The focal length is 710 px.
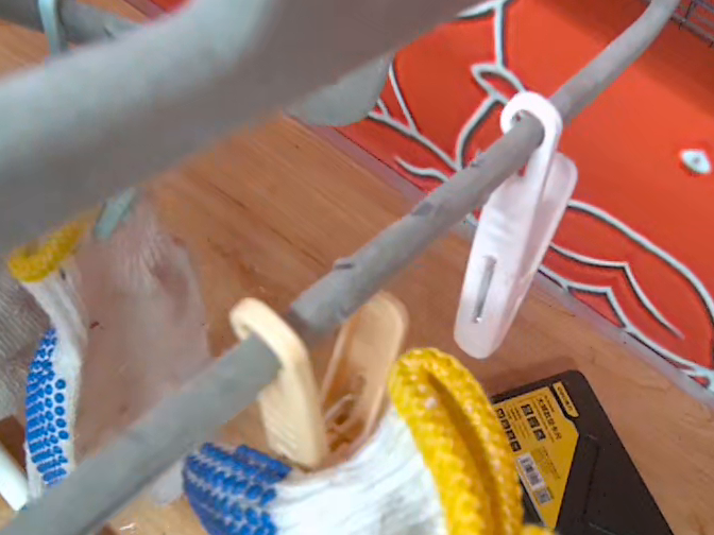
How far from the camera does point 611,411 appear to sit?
0.47 metres

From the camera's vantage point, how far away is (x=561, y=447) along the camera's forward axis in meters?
0.42

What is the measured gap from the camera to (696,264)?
471 mm

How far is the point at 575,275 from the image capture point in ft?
1.77

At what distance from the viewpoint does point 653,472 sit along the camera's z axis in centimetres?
44.5

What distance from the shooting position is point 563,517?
1.285ft

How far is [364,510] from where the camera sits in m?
0.10

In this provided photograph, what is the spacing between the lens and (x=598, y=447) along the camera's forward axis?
1.386ft
